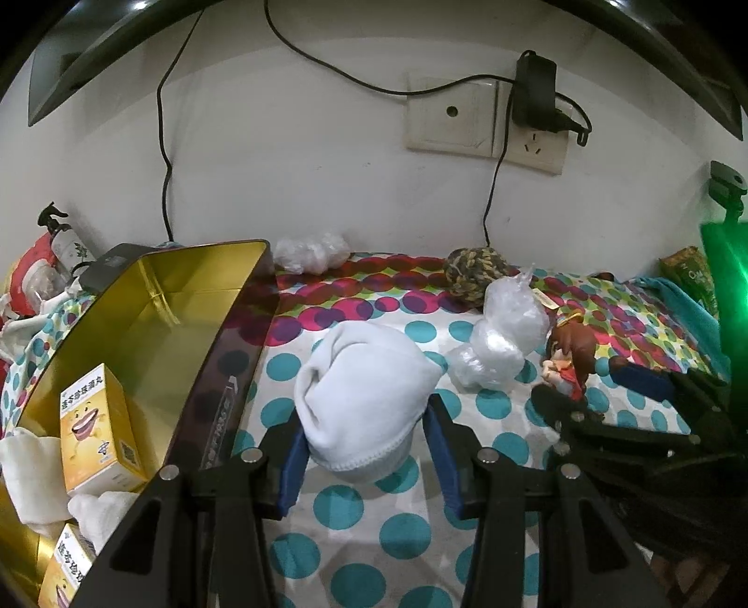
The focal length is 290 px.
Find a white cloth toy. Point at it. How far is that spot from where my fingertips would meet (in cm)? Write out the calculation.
Where the fingertips would meet: pixel (368, 397), depth ≈ 13.1 cm
White cloth toy: pixel (362, 391), depth ≈ 9.7 cm
Ahead = object depth − fingertip depth = 9.7 − 13.1 = -3.4 cm
Right of the fingertips ≈ -0.2 cm
Down from the fingertips ≈ -1.1 cm
Straight-line distance = √(ahead² + right² + down²) = √((-3.4)² + (-0.2)² + (-1.1)²) = 3.6 cm
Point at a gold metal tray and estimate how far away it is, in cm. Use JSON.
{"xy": [183, 322], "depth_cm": 22.1}
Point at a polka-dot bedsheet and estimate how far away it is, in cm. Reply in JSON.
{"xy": [383, 543], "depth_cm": 10.7}
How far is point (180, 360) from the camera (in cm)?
18.8
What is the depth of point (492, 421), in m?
0.158
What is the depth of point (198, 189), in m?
0.276
